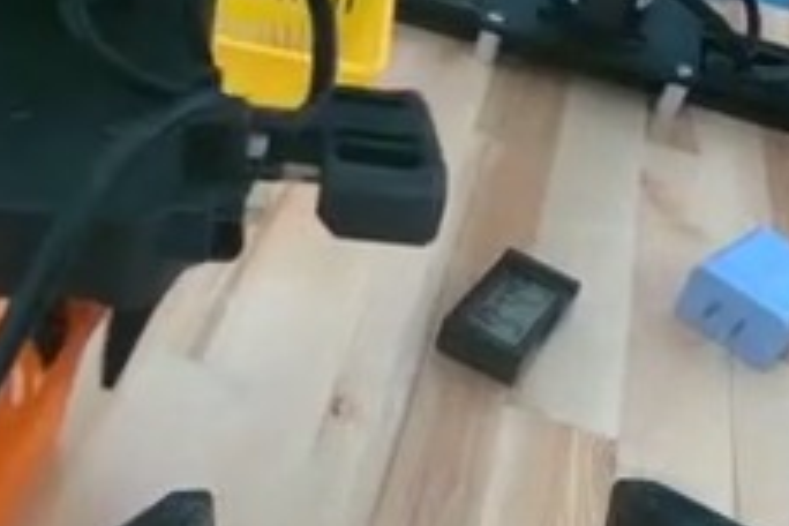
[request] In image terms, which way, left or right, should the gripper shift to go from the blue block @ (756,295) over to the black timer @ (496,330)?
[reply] Left
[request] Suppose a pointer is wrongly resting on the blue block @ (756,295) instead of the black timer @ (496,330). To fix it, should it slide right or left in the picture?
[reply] Left
